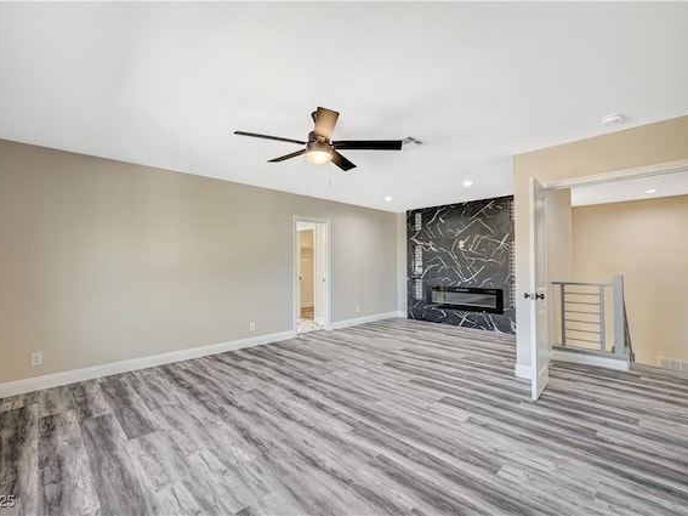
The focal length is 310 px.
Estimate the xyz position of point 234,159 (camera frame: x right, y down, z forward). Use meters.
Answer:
(-1.35, -1.21, 3.77)

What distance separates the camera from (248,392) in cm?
315

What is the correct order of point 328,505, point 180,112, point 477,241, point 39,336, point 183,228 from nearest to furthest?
point 328,505
point 180,112
point 39,336
point 183,228
point 477,241

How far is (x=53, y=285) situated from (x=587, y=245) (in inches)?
358

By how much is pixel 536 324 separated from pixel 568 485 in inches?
58.8

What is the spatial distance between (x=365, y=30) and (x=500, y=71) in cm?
100

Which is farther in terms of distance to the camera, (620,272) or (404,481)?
(620,272)

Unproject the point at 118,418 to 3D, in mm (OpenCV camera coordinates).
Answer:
(-1939, 1374, 2587)

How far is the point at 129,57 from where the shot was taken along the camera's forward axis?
1.90m

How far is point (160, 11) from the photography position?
157cm

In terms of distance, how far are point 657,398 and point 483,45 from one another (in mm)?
3551

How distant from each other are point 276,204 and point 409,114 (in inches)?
125

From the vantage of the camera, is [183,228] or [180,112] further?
[183,228]

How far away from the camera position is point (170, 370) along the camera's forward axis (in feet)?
12.3

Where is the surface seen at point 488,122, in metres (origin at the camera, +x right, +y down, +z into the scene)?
(1.31, -1.24, 2.85)

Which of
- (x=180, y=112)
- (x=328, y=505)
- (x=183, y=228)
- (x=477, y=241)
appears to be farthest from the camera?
(x=477, y=241)

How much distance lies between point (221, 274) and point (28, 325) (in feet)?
6.97

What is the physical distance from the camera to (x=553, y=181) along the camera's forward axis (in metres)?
3.47

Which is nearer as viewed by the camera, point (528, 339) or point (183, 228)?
point (528, 339)

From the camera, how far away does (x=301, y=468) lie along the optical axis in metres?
1.99

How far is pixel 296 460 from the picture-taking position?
2067 millimetres

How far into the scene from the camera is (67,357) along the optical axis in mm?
3314

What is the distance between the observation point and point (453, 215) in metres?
6.66
